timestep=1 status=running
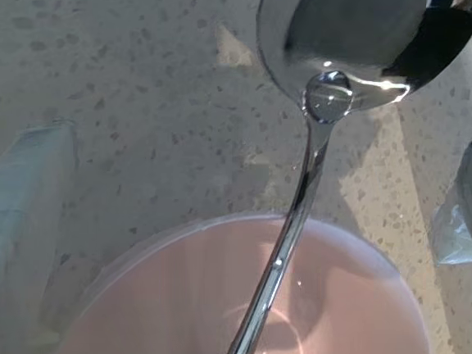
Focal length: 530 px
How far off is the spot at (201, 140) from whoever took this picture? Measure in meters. 0.174
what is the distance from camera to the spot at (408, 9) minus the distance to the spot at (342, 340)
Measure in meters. -0.072
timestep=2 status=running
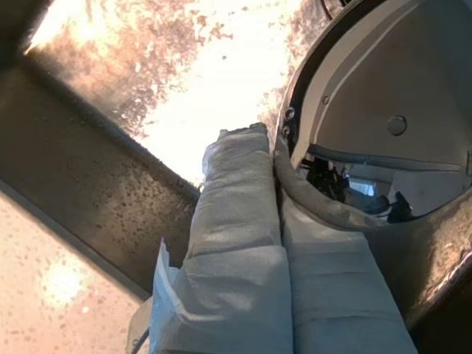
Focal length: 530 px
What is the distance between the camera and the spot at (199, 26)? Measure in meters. 0.486
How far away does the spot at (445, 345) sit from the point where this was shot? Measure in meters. 0.463
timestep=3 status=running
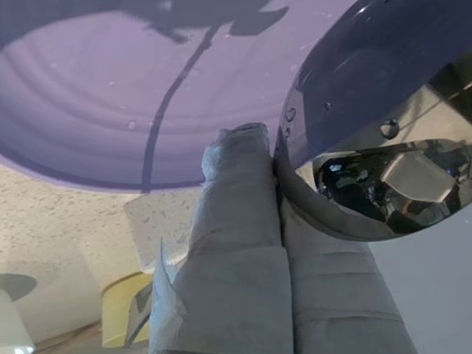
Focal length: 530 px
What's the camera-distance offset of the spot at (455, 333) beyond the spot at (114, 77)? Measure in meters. 0.076
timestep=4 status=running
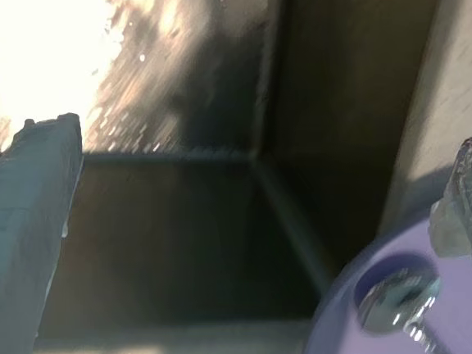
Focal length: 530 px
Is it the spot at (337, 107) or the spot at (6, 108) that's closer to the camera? spot at (337, 107)
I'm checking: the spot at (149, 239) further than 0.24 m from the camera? yes
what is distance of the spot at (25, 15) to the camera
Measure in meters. 0.393
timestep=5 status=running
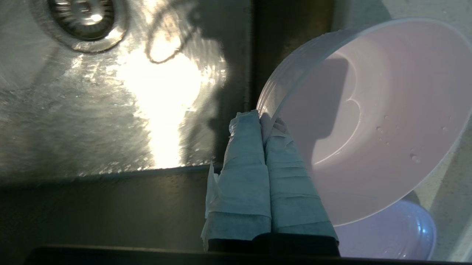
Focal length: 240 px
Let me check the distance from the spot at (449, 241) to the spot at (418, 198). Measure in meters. 0.061
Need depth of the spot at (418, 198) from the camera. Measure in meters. 0.262
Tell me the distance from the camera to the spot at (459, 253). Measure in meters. 0.266
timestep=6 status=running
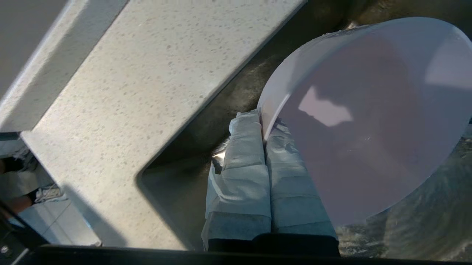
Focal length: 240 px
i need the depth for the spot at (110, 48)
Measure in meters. 0.301
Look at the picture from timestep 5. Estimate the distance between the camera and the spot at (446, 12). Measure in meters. 0.172
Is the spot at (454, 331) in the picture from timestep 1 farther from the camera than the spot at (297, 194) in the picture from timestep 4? no
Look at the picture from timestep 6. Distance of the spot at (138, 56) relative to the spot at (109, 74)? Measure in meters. 0.046
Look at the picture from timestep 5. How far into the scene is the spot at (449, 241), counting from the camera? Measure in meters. 0.266
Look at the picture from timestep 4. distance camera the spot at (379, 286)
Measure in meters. 0.275
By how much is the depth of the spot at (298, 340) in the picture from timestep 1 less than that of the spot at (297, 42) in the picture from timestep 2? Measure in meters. 0.294
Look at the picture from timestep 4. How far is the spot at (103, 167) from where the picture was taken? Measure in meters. 0.442
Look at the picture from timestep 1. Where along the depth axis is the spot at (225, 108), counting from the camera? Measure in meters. 0.175
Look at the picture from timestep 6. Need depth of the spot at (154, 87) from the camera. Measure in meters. 0.289
